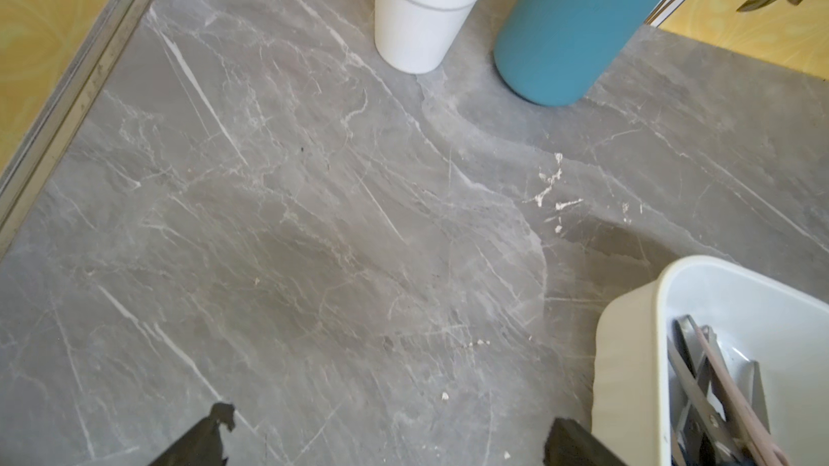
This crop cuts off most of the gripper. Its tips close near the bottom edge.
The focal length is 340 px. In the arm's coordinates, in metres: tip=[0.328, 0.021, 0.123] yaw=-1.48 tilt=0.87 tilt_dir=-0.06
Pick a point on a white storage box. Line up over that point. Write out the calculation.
White storage box: pixel (783, 329)
Spot straight below the gripper: (348, 414)
Offset right in the picture ≈ 0.298 m
Offset up in the picture ≈ 0.049 m
Picture right, in the arm's axes = (cos(yaw), sin(yaw)) = (cos(-1.48), sin(-1.48)) = (0.091, -0.996)
Picture up, in the arm's axes = (-sin(yaw), cos(yaw)) = (0.996, 0.091)
Move = offset right × picture right + offset up × picture up = 0.298 × (0.091, -0.996) + 0.049 × (0.996, 0.091) = (0.076, -0.292) m
New position = tip + move = (0.328, 0.021) + (0.076, -0.292) = (0.404, -0.271) m
Length of the move = √(0.076² + (-0.292)²) = 0.302 m
Lined up already (within 0.02 m)? 0.302 ≥ 0.02, so no
